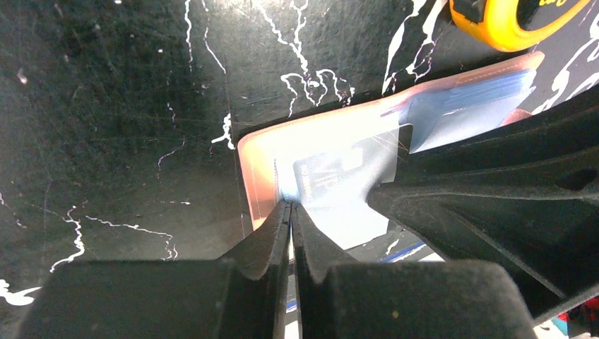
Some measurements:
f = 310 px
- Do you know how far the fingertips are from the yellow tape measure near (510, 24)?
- 4.3 inches
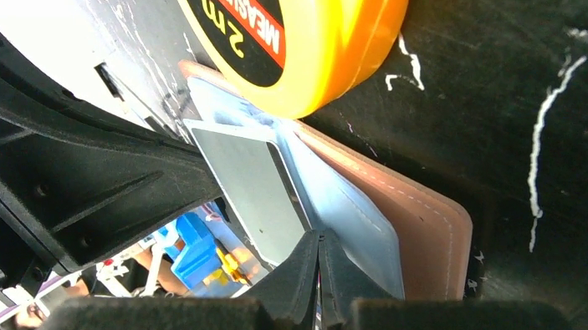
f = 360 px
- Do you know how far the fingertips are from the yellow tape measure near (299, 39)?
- 4.1 inches
